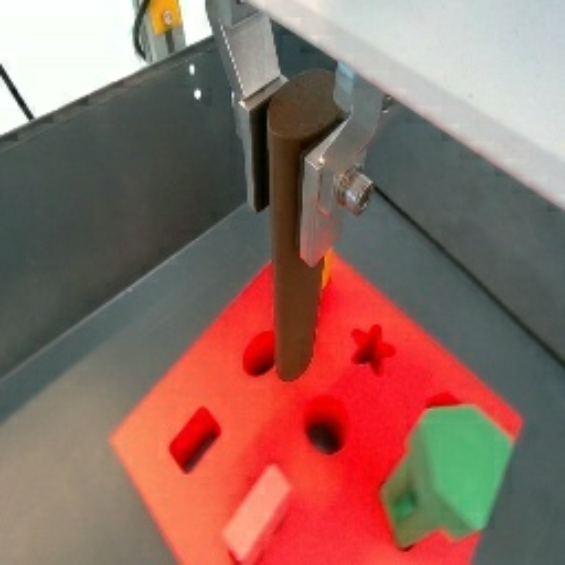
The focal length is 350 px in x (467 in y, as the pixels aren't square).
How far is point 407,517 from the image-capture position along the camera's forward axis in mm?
211

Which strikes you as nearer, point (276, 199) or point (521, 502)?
point (276, 199)

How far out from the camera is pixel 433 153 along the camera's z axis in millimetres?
408

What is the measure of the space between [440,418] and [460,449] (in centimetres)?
1.3

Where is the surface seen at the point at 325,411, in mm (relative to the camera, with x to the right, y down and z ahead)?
(41, 81, 289)

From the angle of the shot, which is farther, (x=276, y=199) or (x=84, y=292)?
(x=84, y=292)

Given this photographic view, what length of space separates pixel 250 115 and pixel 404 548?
22.5cm

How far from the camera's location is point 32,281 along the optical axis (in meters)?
0.324

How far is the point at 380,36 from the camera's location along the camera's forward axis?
6.9 centimetres

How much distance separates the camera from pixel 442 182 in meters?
0.403

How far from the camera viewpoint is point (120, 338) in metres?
0.358

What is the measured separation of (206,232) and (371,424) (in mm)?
260

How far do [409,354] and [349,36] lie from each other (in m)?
0.255

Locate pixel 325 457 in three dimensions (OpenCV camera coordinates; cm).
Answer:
(3.7, 9.8, 25.5)

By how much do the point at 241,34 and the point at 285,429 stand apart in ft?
0.685

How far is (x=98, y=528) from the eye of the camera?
277 mm

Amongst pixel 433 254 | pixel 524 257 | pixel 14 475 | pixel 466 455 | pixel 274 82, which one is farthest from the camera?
pixel 433 254

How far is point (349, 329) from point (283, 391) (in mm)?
73

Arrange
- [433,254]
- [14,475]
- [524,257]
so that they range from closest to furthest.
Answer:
[14,475] < [524,257] < [433,254]

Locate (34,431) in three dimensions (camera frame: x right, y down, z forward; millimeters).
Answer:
(-222, 103, 313)

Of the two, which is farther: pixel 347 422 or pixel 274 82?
pixel 347 422

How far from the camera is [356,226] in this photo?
0.430 meters

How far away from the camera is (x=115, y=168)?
337 mm
